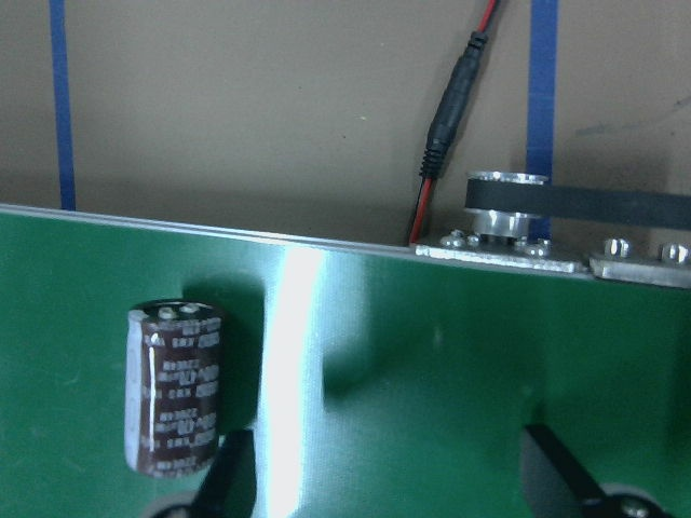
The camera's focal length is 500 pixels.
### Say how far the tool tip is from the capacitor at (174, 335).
Approximately 7.6 cm.

